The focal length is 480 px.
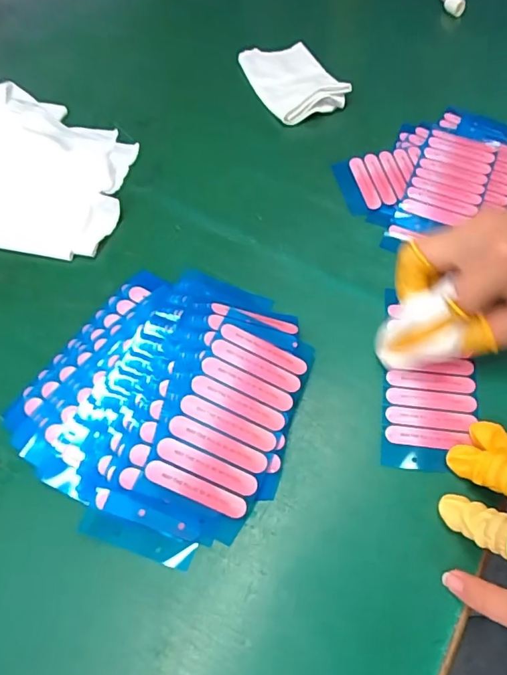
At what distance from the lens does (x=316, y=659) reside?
0.209m

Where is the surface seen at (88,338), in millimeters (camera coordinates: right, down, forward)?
(-93, 2, 293)

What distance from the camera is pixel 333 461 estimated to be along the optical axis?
0.842 feet

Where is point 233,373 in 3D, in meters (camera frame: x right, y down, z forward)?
(-0.009, 0.020, 0.259)

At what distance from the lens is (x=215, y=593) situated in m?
0.228

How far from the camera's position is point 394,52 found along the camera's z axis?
1.534 feet

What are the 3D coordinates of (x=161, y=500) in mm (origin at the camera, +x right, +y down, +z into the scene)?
(-44, 81, 241)

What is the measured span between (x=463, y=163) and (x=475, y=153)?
0.049 feet

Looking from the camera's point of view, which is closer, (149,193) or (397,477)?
(397,477)

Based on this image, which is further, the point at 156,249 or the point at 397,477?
the point at 156,249

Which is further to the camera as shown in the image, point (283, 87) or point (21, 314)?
point (283, 87)

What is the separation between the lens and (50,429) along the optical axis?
26.0cm

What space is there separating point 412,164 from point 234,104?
16.2 centimetres

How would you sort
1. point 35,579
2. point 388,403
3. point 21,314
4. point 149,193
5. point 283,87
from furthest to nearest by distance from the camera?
point 283,87
point 149,193
point 21,314
point 388,403
point 35,579

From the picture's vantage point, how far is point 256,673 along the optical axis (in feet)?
0.686

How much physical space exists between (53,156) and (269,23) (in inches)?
16.05

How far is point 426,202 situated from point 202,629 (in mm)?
299

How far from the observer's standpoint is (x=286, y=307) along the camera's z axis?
0.308 m

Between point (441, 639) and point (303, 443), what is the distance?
0.113 metres

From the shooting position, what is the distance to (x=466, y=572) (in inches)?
8.47

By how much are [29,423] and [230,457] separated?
108mm

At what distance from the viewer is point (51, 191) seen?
0.359 m

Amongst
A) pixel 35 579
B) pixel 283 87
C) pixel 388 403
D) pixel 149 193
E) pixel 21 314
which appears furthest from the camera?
pixel 283 87
